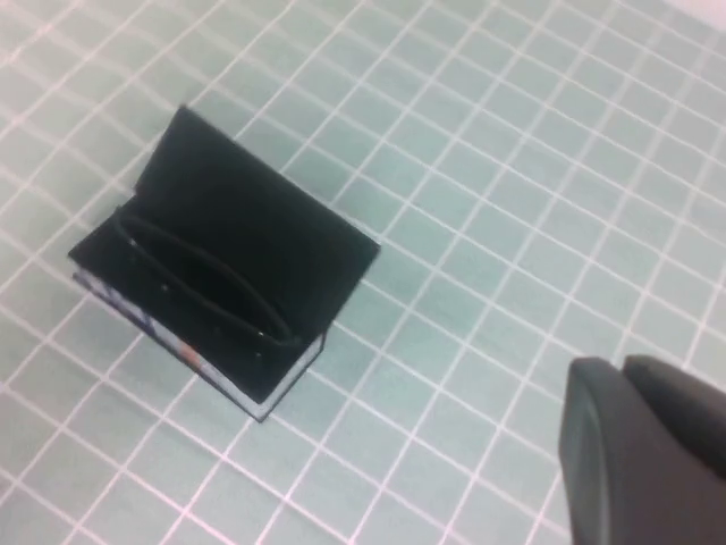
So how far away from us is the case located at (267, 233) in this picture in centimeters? Roughly 44.2 centimetres
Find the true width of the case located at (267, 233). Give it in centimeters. Roughly 16.4 centimetres
